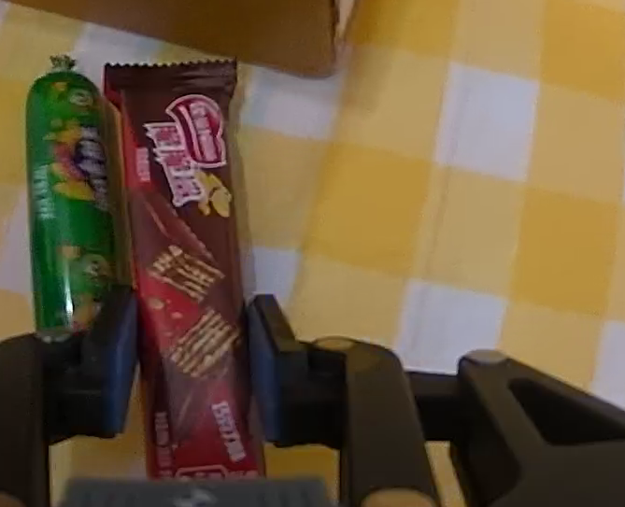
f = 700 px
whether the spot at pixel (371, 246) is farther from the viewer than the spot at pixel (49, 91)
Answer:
Yes
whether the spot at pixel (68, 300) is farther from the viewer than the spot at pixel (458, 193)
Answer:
No
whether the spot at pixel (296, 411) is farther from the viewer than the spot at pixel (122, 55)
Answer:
No
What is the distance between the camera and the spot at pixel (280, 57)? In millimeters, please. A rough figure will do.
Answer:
185
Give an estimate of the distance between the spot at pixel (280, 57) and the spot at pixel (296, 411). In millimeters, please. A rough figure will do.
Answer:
113
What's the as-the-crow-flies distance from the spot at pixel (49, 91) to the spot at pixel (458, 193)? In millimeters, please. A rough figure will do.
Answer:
109
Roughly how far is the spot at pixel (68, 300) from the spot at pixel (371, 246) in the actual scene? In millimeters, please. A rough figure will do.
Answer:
81
